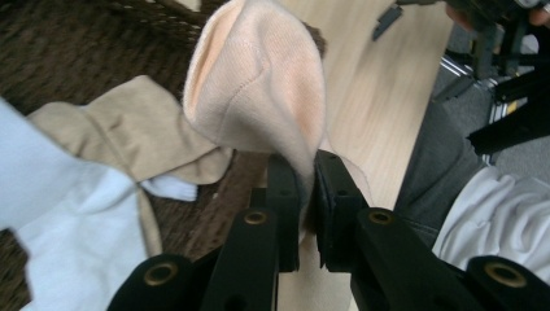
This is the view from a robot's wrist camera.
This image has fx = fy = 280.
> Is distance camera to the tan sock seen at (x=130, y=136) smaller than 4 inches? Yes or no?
No.
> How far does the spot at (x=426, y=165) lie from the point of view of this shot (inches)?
Roughly 16.7 inches.
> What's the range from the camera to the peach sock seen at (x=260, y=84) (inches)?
Roughly 3.0 inches.
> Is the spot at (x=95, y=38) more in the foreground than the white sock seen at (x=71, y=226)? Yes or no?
No.
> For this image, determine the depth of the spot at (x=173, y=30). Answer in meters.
Roughly 0.253 meters.
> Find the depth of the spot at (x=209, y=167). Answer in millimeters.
Roughly 251 millimeters.
